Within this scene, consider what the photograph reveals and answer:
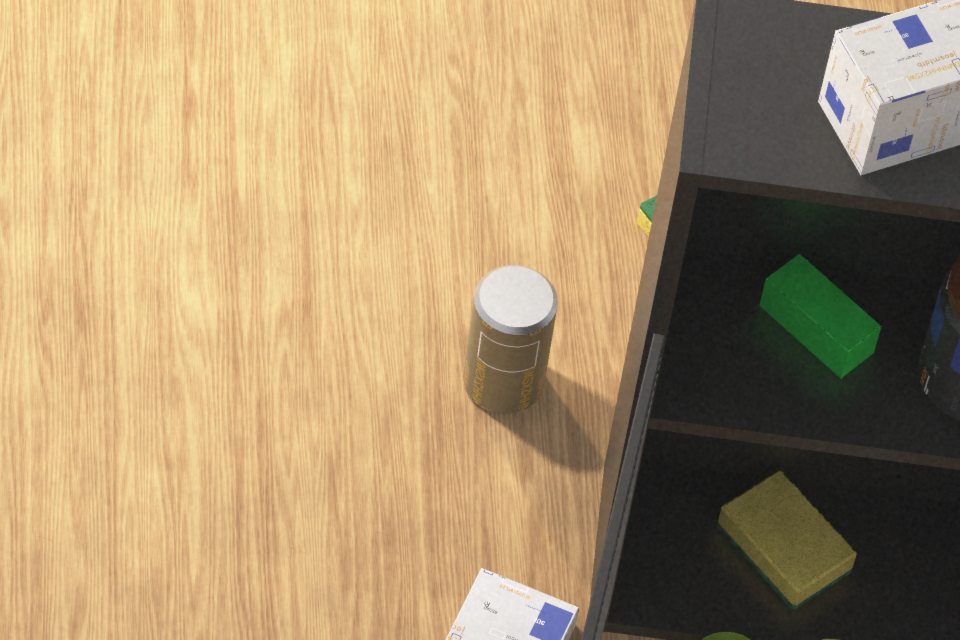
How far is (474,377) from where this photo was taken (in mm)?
3155

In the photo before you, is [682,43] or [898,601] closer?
[898,601]

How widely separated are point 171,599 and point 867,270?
1.972 feet

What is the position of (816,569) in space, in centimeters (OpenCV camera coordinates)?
(26.1, 19.3, 306.9)

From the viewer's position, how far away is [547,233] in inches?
129.27

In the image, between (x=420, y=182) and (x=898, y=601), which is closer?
(x=898, y=601)

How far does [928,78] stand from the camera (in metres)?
2.540

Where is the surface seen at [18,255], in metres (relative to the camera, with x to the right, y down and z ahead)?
(-0.377, -0.053, 3.230)

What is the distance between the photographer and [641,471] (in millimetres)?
3142

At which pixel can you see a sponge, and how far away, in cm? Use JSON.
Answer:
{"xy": [786, 539], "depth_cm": 308.2}

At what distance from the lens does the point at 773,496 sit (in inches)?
122.19

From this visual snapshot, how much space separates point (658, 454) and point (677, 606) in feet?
0.435

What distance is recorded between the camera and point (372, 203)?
10.783 feet

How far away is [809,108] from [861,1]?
0.852m

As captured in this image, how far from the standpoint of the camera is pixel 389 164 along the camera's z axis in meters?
3.311

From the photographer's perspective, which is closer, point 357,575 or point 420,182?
point 357,575

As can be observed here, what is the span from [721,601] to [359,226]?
0.455 meters

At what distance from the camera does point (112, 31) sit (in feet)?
11.046
